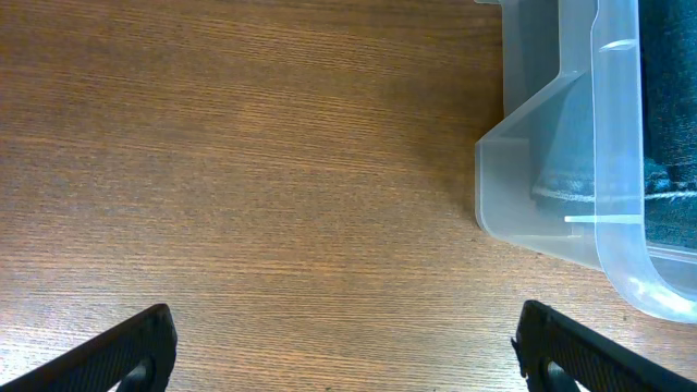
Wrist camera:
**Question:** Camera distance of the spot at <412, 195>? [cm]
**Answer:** 24.4 centimeters.

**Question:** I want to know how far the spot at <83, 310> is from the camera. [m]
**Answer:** 0.221 meters.

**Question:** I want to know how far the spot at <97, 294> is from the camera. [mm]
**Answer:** 222 millimeters.

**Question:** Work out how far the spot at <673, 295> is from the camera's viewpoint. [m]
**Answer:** 0.121 meters.

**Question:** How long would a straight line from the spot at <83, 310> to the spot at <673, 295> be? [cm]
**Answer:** 30.0 centimeters.

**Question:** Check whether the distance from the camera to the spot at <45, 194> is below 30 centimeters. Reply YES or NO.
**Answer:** YES.

